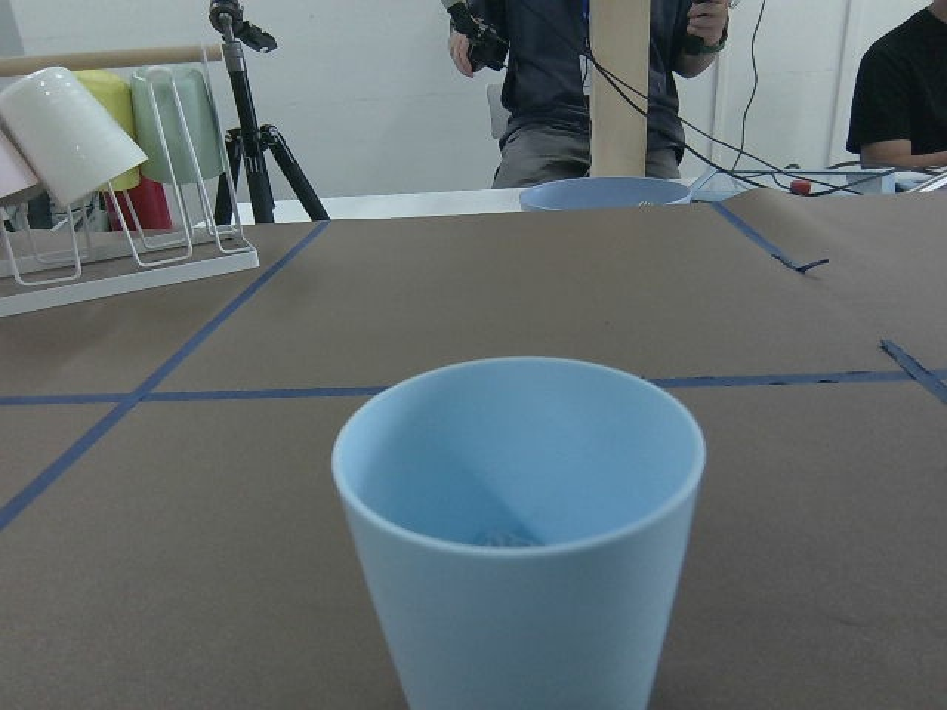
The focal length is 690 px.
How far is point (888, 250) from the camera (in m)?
0.51
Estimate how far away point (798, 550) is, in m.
0.23
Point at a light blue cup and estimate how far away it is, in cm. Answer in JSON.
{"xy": [518, 491], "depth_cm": 18.6}
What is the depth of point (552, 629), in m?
0.12
